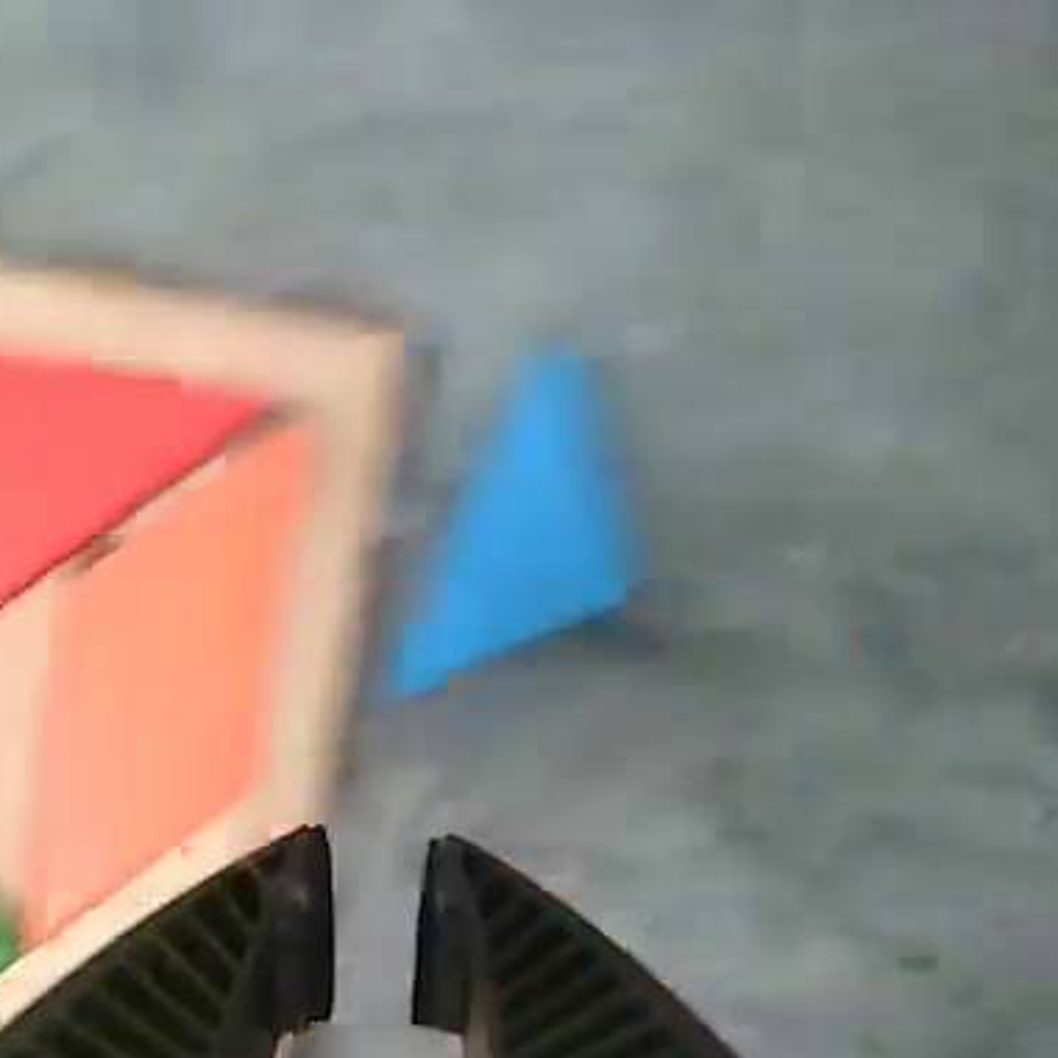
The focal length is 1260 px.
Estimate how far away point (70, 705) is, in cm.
16.4
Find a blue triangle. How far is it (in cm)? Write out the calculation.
Position in the image: (530, 544)
Endpoints: (454, 508), (628, 589)
Size in the image = √((628 − 454)² + (589 − 508)²) = 192 px
True size ≈ 2.4 cm
Distance = focal length × true size / size in the image = 1260 × 2.4 / 192 = 15.8 cm
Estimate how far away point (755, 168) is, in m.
0.160
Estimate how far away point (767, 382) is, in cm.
16.3
